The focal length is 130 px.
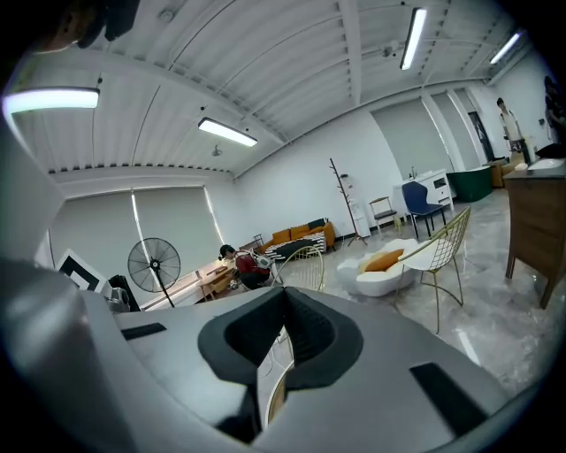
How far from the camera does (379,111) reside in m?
2.111

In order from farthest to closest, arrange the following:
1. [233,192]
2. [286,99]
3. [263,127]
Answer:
[233,192], [263,127], [286,99]

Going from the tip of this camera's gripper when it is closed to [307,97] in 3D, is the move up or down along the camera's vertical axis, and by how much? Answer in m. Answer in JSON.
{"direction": "up", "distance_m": 2.325}

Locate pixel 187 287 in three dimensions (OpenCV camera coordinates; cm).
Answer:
(-194.2, 134.0, 221.6)

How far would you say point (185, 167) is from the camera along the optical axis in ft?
8.631

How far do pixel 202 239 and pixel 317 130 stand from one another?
3721mm

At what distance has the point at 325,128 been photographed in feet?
8.825

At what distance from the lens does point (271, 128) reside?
255.2cm

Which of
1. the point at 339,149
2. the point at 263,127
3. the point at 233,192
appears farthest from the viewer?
the point at 233,192

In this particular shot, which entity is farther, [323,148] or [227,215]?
[227,215]

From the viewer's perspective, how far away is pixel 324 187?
117.79 inches

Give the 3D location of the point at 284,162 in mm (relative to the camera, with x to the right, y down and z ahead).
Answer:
(29, -1536, 3304)

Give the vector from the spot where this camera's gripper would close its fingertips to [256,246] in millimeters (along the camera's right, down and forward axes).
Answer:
(-808, 687, 3842)

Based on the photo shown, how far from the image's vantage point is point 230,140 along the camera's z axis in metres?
2.459

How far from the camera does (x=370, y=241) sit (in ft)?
7.344

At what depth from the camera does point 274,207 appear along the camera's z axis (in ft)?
12.048

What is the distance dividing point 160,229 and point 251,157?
2885 mm

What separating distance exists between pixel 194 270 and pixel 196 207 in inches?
57.98

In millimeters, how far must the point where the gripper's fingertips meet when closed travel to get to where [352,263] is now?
1610

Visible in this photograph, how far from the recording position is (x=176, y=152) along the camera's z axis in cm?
202.3

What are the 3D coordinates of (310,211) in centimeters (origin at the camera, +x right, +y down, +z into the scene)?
(67.7, -26.4, 324.1)

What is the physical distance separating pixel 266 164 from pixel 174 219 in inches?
105.35

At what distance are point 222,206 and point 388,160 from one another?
4.185 metres

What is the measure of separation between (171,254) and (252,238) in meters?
2.531

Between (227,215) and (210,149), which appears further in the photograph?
(227,215)

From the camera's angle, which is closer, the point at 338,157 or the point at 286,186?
the point at 338,157

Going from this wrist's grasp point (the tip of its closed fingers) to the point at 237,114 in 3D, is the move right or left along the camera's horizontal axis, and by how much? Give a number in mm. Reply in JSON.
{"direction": "left", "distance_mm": 700}
